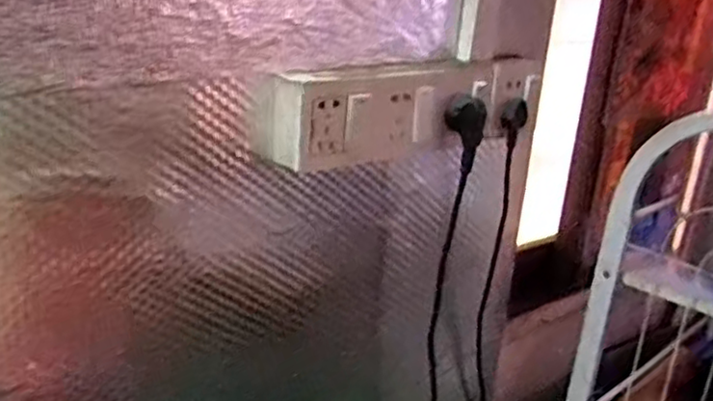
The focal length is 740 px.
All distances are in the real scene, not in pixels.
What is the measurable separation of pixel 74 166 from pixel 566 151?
0.839 meters

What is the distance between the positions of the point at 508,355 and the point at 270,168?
581mm

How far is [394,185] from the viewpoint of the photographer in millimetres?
840

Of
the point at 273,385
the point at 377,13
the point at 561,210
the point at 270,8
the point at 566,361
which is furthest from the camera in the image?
the point at 561,210

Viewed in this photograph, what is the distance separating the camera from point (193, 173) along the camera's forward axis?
666 millimetres

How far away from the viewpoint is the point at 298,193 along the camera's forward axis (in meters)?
0.748

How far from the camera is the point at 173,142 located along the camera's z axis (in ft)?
2.118

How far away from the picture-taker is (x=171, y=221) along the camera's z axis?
0.666m

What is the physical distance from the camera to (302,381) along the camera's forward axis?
2.877 feet

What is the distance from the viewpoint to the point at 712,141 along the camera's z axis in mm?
988

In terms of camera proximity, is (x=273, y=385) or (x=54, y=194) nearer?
(x=54, y=194)

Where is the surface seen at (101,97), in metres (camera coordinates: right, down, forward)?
(-0.203, -0.082, 0.587)

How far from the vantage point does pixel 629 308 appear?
100.7 cm

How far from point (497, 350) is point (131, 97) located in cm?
71.0

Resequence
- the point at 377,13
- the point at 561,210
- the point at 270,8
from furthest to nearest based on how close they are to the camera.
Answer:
1. the point at 561,210
2. the point at 377,13
3. the point at 270,8

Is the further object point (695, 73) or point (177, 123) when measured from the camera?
point (695, 73)

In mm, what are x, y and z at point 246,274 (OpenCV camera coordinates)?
(-111, 74, 746)

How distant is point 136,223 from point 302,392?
0.341m

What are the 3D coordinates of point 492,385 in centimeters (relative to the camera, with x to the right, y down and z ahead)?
(20.8, 28.1, 112.5)

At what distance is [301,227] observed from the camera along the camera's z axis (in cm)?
77.1

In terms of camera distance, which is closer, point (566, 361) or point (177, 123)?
point (177, 123)

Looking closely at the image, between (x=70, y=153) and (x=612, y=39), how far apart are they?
815 mm

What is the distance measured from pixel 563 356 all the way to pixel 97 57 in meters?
0.807
